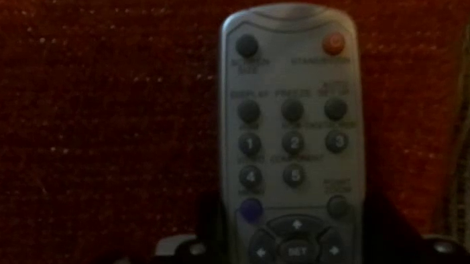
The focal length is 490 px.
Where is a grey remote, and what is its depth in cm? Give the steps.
Position in the image: (291, 133)
Edges: (221, 166), (364, 164)
Size in pixels = sqrt((364 - 221)**2 + (166 - 164)**2) = 143 px
Physical size ~ 4.7 cm
Depth = focal length * physical size / size in pixels = 490 * 4.7 / 143 = 16.1 cm
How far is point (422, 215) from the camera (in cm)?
16.7
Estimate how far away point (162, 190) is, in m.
0.174
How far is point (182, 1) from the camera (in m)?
0.178
